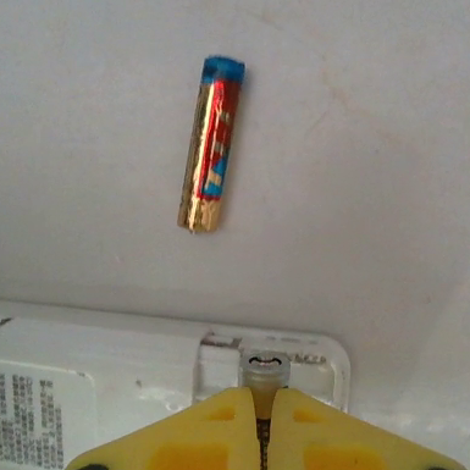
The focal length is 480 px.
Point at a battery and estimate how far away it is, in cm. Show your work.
Pixel: (222, 72)
Endpoints: (195, 231), (225, 58)
Span in pixels = √((225 - 195)² + (231 - 58)²) = 176 px
Physical span ≈ 4.1 cm
Distance = focal length · physical span / span in pixels = 480 · 4.1 / 176 = 11.2 cm
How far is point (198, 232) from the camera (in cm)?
12.1
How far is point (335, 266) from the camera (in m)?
0.119
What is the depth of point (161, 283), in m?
0.128
